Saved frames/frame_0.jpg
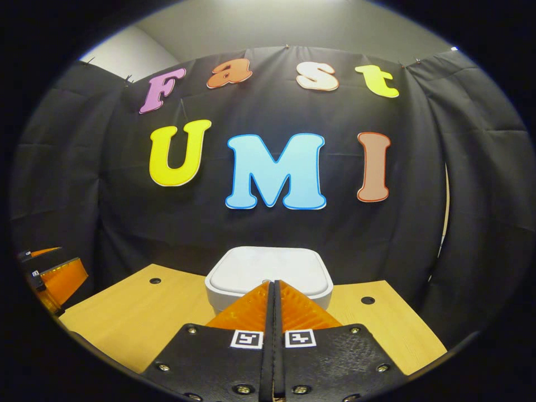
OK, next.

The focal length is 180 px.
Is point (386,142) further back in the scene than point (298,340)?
yes
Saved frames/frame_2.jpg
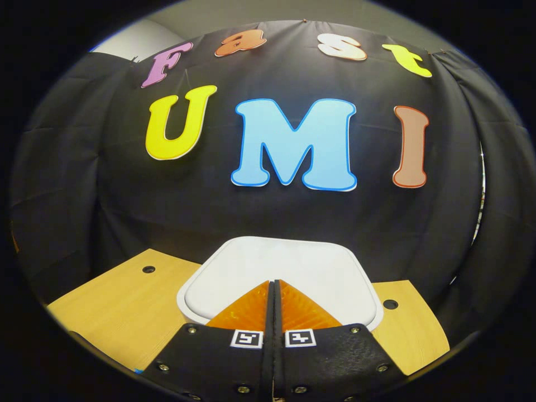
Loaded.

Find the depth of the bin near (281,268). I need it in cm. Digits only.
22.1
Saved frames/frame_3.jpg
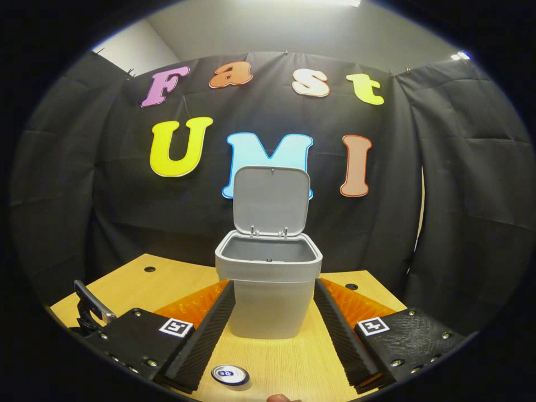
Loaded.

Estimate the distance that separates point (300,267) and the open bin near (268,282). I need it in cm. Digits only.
6.4
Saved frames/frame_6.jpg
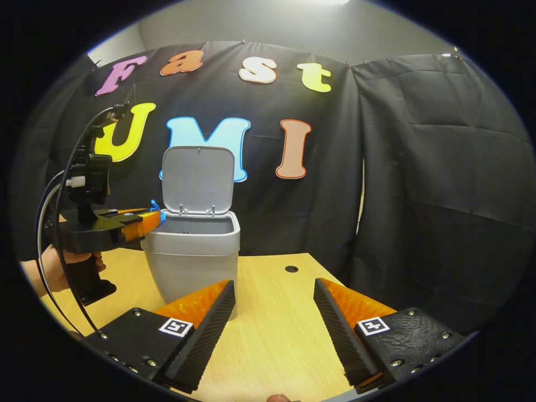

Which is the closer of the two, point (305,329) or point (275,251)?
point (305,329)
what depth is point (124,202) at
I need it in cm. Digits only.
58.1
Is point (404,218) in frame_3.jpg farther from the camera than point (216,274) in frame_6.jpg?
yes
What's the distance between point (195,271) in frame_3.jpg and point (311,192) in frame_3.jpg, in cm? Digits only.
62.4
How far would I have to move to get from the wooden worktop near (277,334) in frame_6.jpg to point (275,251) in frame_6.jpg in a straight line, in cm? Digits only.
53.9
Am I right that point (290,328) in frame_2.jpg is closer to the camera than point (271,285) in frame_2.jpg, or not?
yes
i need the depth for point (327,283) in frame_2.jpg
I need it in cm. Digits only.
18.3
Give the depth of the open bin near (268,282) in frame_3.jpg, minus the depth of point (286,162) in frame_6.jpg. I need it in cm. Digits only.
-46.1
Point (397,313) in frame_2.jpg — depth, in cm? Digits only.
32.0
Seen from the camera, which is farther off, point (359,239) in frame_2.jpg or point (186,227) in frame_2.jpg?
point (186,227) in frame_2.jpg
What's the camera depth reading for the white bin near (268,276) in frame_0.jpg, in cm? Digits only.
26.8
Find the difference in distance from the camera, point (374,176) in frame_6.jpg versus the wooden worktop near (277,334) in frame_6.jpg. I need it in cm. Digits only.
39.4
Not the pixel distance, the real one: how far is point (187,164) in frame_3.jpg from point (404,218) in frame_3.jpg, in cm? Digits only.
100.6
